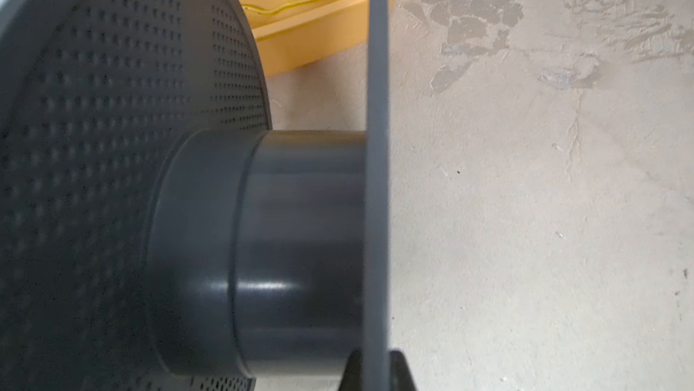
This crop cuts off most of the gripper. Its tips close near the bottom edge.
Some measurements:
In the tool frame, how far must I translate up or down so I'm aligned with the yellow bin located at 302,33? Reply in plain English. For the arm to point straight at the yellow bin located at 302,33, its up/down shift in the tool frame is 1.4 inches up.
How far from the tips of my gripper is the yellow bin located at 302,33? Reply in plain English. The yellow bin located at 302,33 lies roughly 7.3 inches from the fingertips.
